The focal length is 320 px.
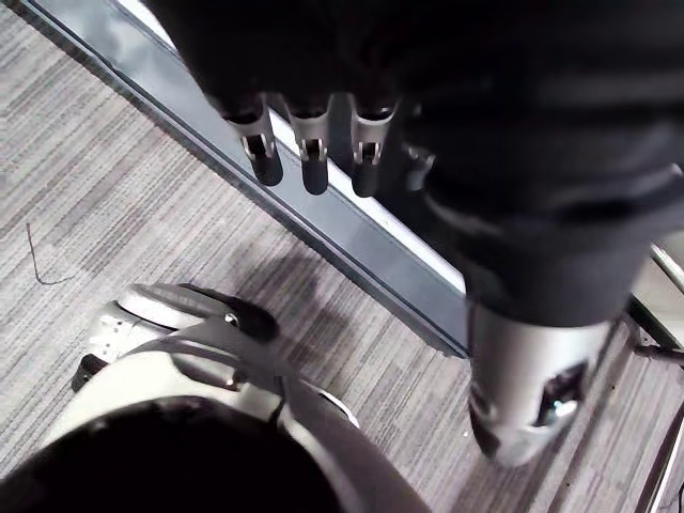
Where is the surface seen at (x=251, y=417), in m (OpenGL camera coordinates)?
(-0.048, -0.073, -0.156)

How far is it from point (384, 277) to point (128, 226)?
412 millimetres

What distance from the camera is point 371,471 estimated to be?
0.141 metres

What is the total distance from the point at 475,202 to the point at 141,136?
0.627 metres

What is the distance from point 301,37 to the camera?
68mm

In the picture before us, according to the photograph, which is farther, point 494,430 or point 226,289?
point 226,289

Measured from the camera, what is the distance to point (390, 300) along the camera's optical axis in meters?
0.489

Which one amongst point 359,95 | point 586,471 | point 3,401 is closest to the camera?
point 359,95

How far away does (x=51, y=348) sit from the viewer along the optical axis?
47.7 centimetres

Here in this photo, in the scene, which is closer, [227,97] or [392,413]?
[227,97]

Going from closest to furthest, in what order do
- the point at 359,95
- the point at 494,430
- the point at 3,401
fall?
the point at 359,95 → the point at 494,430 → the point at 3,401

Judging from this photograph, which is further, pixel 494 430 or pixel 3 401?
pixel 3 401

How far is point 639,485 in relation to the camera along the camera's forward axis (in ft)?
2.303

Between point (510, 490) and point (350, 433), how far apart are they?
663 millimetres

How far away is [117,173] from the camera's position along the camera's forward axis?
51.8cm

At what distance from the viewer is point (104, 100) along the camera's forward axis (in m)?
0.520

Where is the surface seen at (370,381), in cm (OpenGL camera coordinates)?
(3.4, -20.7, -58.5)

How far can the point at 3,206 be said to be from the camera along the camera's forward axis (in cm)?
47.5

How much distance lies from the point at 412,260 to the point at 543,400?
400mm

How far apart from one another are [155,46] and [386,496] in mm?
564

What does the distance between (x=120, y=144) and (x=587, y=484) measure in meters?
1.089

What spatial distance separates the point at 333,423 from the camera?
158 mm

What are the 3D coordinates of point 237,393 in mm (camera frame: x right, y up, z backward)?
(-59, -67, -169)
